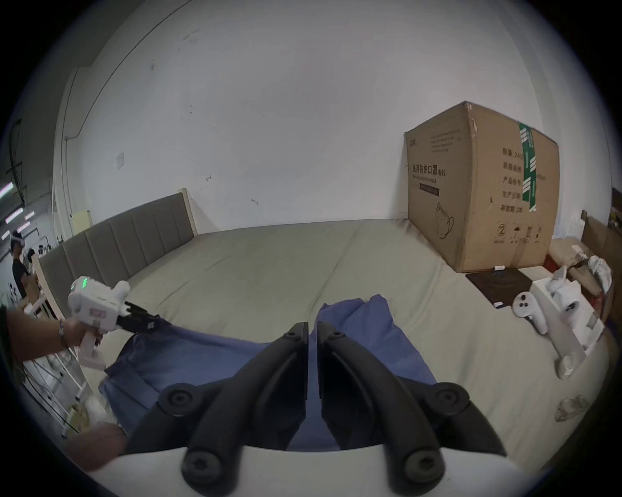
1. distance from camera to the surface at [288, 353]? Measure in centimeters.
Its depth is about 7.6 cm.
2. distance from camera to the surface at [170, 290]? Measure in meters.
About 0.540 m.
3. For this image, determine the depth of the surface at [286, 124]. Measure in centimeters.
Somewhere near 88.7 cm.
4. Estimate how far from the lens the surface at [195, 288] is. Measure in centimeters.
53.7 cm from the camera.
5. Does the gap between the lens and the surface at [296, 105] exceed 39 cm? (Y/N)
Y
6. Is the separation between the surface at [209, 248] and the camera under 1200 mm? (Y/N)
Y
